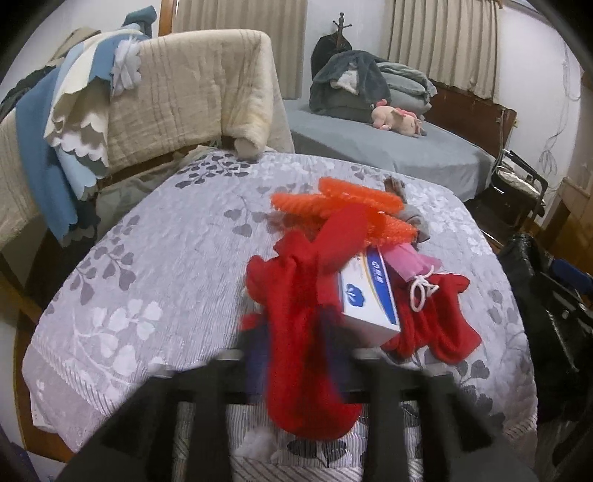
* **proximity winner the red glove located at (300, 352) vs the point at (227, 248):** The red glove located at (300, 352)
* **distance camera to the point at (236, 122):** 403 mm
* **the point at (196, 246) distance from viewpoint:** 231 mm
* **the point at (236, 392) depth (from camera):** 69 mm
